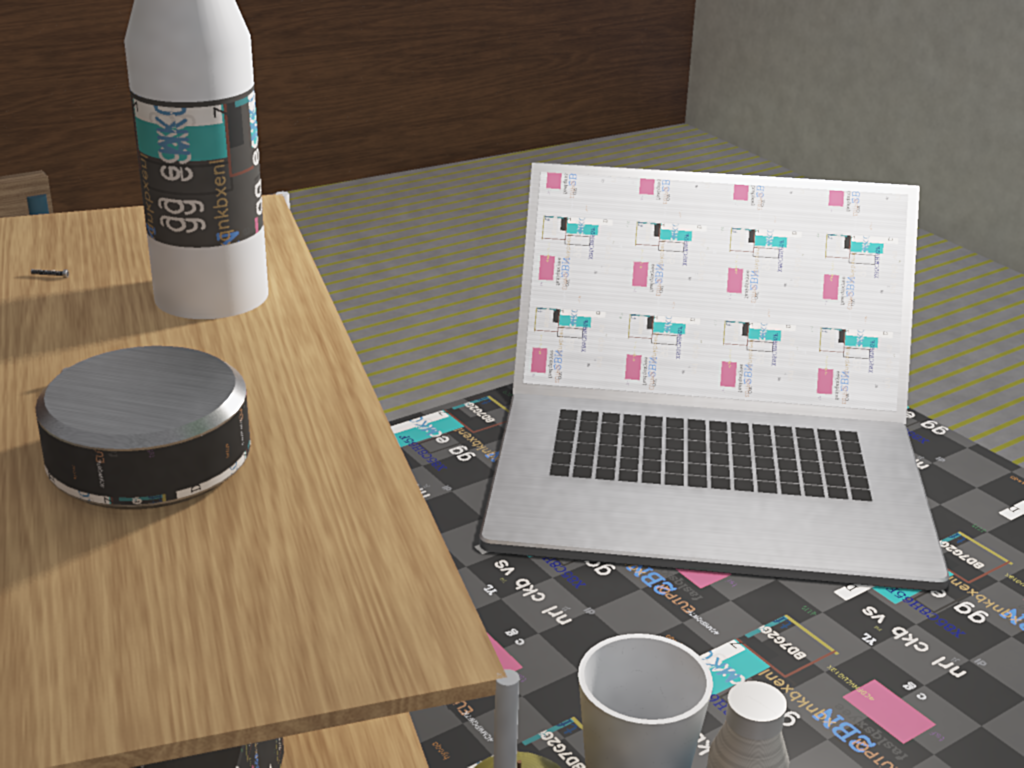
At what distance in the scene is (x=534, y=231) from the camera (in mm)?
1236

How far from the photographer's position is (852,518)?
1.054 meters

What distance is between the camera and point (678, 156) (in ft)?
15.338

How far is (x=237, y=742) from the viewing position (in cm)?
42.8

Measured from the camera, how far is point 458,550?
1023mm

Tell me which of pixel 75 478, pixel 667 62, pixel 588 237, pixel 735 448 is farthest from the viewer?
pixel 667 62

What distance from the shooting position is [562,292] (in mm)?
1227

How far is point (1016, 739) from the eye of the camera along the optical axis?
856mm

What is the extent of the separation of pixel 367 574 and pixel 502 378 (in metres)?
2.695

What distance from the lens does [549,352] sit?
1222 millimetres

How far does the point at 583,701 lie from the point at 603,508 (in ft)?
1.084

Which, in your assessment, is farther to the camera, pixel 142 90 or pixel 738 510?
pixel 738 510

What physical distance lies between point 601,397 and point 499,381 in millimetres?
1969

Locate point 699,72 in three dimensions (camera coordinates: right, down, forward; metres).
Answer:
(0.689, -1.144, 4.876)

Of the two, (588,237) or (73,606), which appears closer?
(73,606)

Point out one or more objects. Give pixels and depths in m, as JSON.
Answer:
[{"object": "can", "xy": [143, 427], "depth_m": 0.523}]

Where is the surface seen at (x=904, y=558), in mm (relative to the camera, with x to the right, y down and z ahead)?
(298, 132, 1008)

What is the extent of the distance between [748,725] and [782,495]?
1.376 ft
